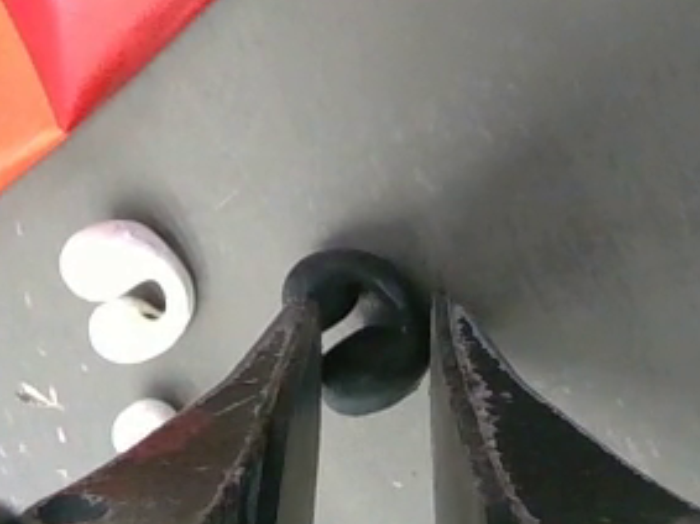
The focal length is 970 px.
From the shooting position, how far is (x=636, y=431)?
0.141 meters

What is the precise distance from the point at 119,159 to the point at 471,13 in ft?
0.257

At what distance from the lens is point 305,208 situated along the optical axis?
15.9 centimetres

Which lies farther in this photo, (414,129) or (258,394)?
(414,129)

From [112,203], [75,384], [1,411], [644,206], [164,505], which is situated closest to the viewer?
[164,505]

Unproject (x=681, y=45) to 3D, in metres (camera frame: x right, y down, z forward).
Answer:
(0.040, -0.026, 0.114)

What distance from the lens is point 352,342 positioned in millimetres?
155

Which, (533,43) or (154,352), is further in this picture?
(154,352)

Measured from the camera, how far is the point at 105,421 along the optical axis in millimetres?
216

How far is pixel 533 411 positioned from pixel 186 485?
0.121 ft

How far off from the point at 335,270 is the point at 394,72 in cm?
3.4

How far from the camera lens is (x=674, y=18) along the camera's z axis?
0.372 feet

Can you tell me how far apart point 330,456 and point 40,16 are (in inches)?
3.60

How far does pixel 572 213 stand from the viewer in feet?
0.432

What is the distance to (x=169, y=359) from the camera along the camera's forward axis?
19.4 centimetres

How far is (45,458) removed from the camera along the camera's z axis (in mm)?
236

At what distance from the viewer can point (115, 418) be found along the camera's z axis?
21.3 centimetres

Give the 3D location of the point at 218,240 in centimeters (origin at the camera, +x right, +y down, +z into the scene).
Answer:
(-2.3, -0.4, 17.3)

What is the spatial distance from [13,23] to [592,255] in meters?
0.106

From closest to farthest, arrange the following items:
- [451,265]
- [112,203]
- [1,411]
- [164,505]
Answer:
[164,505] → [451,265] → [112,203] → [1,411]

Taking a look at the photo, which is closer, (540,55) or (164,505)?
(164,505)

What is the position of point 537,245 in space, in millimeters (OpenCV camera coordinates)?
(27, -2, 137)

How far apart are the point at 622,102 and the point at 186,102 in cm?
7.6
